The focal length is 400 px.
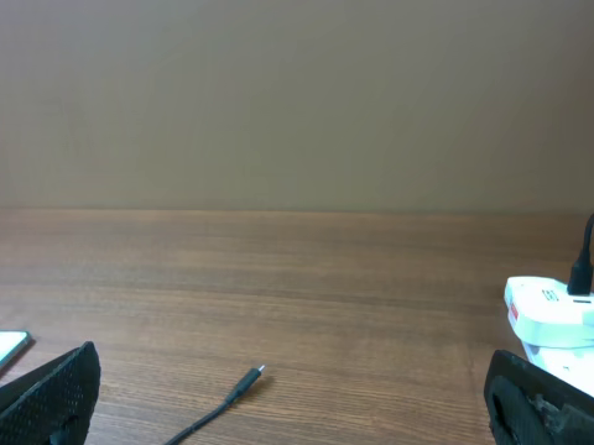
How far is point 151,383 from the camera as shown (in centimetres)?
33.8

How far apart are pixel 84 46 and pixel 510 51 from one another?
0.60 metres

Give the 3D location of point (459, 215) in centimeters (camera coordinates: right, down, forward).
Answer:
(23.9, -1.0, 59.1)

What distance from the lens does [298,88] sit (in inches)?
22.40

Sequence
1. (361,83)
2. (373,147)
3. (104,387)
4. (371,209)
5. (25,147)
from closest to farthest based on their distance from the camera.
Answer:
1. (104,387)
2. (361,83)
3. (373,147)
4. (371,209)
5. (25,147)

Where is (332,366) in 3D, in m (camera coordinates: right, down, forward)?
(0.030, 0.123, 0.343)

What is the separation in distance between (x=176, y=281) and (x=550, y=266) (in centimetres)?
43.6

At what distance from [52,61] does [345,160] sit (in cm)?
48.1

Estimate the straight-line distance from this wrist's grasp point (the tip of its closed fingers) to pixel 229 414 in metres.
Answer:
0.24

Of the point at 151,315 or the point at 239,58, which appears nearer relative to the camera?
the point at 151,315

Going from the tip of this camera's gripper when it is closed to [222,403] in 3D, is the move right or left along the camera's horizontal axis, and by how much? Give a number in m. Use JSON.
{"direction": "left", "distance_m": 0.057}

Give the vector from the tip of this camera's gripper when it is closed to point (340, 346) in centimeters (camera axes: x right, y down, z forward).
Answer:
(4.1, 7.8, 26.9)

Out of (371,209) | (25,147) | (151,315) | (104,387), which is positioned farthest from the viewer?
(25,147)

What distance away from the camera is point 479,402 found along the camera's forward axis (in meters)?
0.30

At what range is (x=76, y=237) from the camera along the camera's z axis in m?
0.61

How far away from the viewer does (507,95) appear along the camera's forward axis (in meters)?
0.53

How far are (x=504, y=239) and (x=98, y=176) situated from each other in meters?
0.65

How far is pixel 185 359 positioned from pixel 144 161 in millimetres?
407

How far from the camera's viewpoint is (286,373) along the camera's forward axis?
339 mm

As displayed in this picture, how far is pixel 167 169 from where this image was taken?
2.177 feet

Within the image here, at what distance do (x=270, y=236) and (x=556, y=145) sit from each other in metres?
0.41

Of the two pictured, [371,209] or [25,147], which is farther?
[25,147]

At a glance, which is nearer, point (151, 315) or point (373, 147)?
point (151, 315)

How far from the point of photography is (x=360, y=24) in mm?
519

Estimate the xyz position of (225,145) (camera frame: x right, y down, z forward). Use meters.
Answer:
(-0.111, -0.121, 0.625)

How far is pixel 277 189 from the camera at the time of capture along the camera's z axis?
643 millimetres

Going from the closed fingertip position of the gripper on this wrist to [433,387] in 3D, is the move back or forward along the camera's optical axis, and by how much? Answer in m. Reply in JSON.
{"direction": "forward", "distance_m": 0.221}
